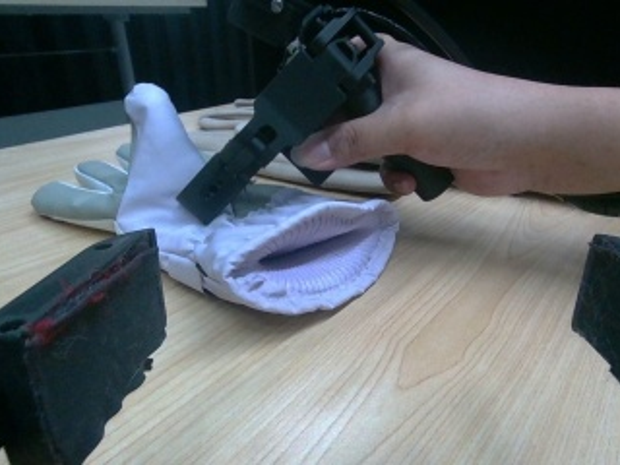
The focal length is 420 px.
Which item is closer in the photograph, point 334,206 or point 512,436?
point 512,436

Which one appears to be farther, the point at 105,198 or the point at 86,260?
the point at 105,198

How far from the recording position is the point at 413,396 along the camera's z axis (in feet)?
0.532

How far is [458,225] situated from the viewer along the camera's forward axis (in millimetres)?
285

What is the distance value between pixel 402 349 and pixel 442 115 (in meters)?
0.113

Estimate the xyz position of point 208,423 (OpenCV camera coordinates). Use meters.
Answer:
(-0.037, 0.069, 0.154)

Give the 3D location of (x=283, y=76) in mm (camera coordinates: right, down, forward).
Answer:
(-12, -71, 192)

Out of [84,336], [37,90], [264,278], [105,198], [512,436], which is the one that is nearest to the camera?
[84,336]

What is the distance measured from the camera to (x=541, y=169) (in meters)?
0.203

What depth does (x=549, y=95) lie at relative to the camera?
0.632 ft

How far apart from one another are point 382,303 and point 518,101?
0.117m

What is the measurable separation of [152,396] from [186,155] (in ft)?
0.439

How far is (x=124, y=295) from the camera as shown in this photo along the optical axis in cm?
7.8

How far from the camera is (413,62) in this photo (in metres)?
0.212

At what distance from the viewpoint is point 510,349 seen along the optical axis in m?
0.183

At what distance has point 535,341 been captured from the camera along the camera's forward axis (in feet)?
0.611

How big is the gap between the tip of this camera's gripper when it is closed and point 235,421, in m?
0.085

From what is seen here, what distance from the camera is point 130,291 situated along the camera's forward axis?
0.080m

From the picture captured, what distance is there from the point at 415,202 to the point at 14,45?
102.2 cm

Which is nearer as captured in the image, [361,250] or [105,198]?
[361,250]

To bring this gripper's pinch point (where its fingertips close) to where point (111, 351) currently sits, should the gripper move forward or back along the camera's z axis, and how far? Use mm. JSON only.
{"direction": "back", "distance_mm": 38}

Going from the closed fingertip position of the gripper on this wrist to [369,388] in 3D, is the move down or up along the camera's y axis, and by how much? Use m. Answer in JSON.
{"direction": "down", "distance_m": 0.055}

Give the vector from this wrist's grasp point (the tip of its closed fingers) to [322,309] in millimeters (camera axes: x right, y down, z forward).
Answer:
(-9, 29, 88)

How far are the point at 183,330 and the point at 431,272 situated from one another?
13.6 cm

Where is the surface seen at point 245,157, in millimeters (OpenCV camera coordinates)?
(-31, -36, 207)

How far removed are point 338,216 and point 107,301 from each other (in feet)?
0.476

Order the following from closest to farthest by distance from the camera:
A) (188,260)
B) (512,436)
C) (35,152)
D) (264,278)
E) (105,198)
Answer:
1. (512,436)
2. (264,278)
3. (188,260)
4. (105,198)
5. (35,152)
